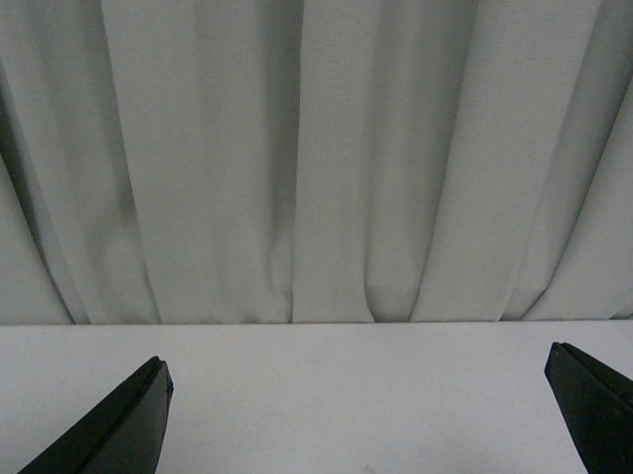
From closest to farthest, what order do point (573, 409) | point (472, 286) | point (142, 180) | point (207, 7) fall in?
point (573, 409) < point (207, 7) < point (142, 180) < point (472, 286)

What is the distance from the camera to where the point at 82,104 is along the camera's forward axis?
1.177 ft

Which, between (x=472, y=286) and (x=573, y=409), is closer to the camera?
(x=573, y=409)

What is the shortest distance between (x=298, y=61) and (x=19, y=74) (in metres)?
0.20

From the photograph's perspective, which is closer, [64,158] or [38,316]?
[64,158]

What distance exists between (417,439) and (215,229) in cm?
24.8

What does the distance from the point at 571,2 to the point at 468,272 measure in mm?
227

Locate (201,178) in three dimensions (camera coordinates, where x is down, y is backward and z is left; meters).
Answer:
(-0.048, -0.381, 0.094)

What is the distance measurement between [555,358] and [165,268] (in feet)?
1.29

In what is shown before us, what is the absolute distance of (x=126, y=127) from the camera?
1.153 feet

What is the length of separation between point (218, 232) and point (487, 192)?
233mm

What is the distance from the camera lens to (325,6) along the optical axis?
309mm

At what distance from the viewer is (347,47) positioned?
1.066ft

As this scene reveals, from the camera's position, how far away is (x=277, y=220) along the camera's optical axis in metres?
0.43

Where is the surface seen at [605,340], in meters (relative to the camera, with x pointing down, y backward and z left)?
(0.106, -0.481, -0.295)

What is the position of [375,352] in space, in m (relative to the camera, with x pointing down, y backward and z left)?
(0.115, -0.467, -0.059)

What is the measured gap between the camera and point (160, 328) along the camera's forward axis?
496 millimetres

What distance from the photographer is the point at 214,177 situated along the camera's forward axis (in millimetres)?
390

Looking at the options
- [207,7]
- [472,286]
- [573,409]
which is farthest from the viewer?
[472,286]

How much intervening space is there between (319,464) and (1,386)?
311mm

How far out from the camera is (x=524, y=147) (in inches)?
14.27

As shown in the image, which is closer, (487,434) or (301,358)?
(487,434)

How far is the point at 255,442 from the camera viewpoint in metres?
0.38
